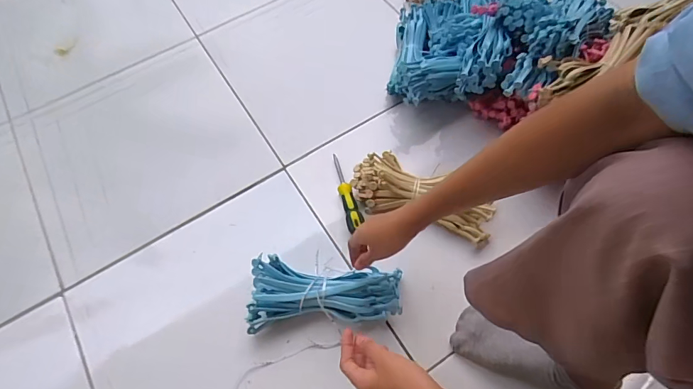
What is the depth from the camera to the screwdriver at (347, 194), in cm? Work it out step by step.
Edges: (334, 153), (354, 231)
True span across the line of sight ≈ 13.7 cm
Span in the image = √((354 - 334)² + (231 - 153)²) = 81 px
Focal length ≈ 400 px
Depth = focal length × true span / span in the image = 400 × 13.7 / 81 = 67.7 cm
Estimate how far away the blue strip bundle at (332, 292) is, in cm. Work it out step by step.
Edges: (246, 306), (401, 306)
True span across the line of sight ≈ 22.4 cm
Span in the image = 401 - 246 = 155 px
Depth = focal length × true span / span in the image = 400 × 22.4 / 155 = 57.8 cm
